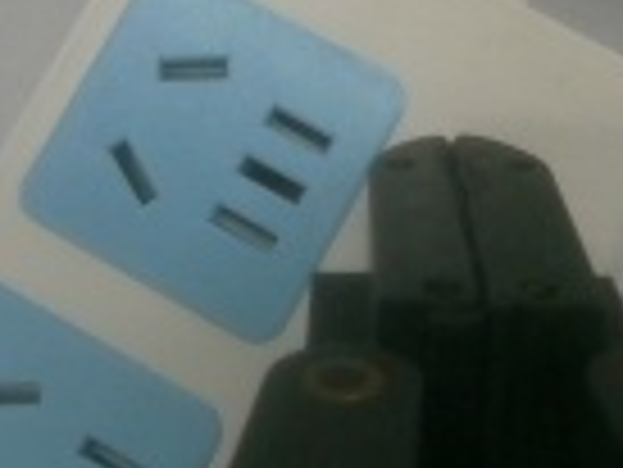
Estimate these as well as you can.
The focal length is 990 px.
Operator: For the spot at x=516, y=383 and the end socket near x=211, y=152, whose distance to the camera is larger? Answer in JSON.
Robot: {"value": "end socket near x=211, y=152"}
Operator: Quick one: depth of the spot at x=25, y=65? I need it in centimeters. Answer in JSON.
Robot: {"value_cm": 14.7}
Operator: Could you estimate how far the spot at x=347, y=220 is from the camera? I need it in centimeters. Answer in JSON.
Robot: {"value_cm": 11.2}
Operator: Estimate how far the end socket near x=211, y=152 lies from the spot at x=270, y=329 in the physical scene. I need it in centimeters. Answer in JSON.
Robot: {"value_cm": 2.1}
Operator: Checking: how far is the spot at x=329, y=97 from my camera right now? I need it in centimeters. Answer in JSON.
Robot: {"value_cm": 11.3}
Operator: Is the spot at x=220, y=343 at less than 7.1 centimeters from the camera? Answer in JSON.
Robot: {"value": false}
